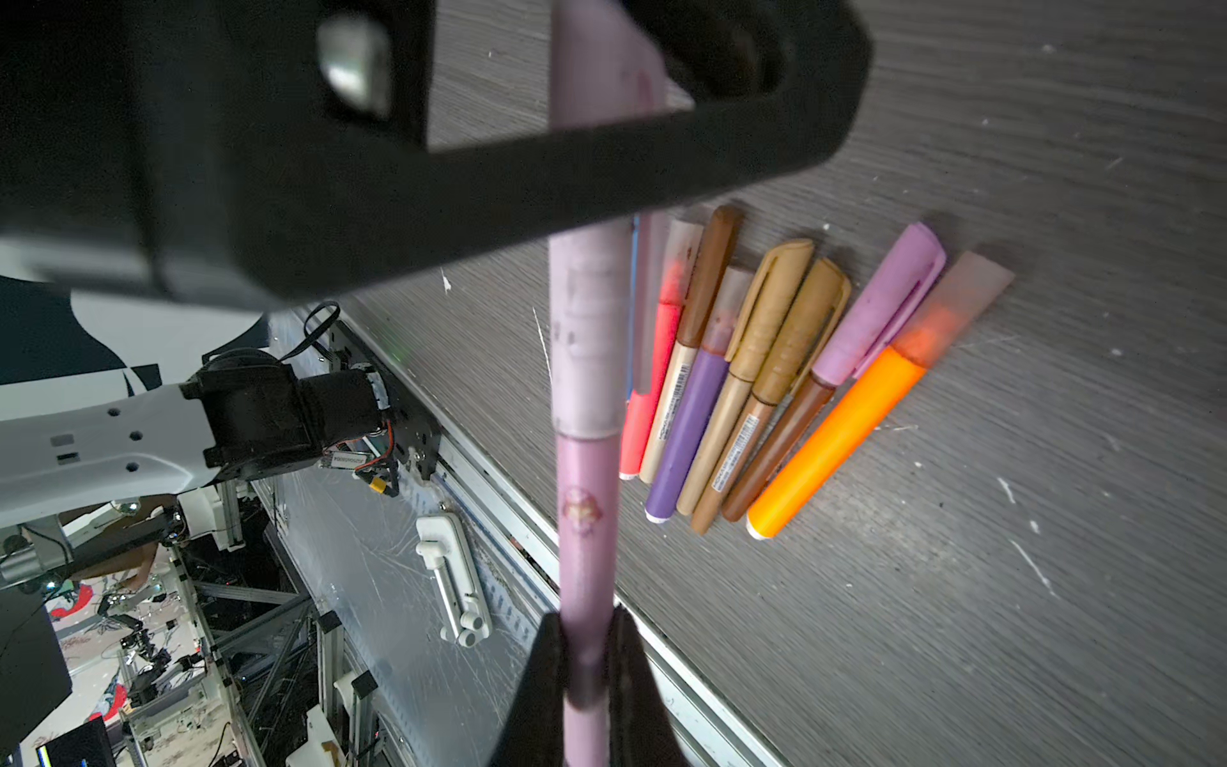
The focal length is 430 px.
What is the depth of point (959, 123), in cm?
14.1
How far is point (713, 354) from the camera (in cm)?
19.8
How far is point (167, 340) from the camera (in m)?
0.553
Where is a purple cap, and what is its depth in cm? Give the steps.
Pixel: (914, 262)
Edge pixels: (861, 294), (903, 324)
Size in the image = √((903 - 861)² + (324 - 294)²) = 52 px
Real size ≈ 1.8 cm
Depth = focal length × real size / size in the image = 430 × 1.8 / 52 = 14.9 cm
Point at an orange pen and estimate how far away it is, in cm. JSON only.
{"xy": [973, 283], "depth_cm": 13.7}
